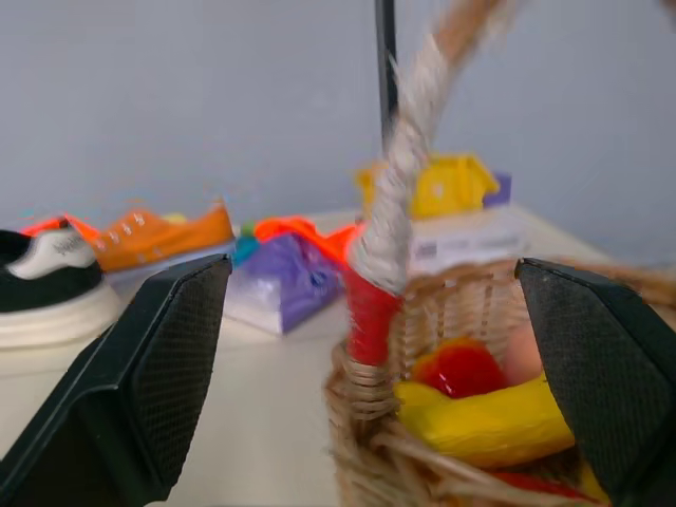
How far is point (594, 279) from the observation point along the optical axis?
0.257ft

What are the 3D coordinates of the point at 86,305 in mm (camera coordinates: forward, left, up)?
(404, 243, -52)

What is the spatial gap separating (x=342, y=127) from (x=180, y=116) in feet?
1.06

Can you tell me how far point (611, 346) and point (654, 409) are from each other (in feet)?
0.04

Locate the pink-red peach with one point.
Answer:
(523,356)

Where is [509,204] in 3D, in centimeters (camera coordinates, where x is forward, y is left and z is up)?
(58.5, -24.5, 6.7)

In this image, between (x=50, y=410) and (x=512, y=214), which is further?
(x=512, y=214)

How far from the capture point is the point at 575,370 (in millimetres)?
79

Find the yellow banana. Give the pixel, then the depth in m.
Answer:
[487, 424], 0.175 m

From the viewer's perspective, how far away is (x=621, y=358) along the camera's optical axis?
0.07 meters

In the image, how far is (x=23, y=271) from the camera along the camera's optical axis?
366 millimetres

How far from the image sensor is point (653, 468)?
2.45 inches

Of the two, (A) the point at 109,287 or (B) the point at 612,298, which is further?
(A) the point at 109,287

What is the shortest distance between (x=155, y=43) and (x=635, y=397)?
917 millimetres

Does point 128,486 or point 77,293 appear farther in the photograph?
point 77,293

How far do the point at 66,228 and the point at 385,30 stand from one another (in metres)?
0.66

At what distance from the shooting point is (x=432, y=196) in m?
0.56

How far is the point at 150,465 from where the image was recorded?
63 millimetres

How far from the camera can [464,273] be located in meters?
0.27
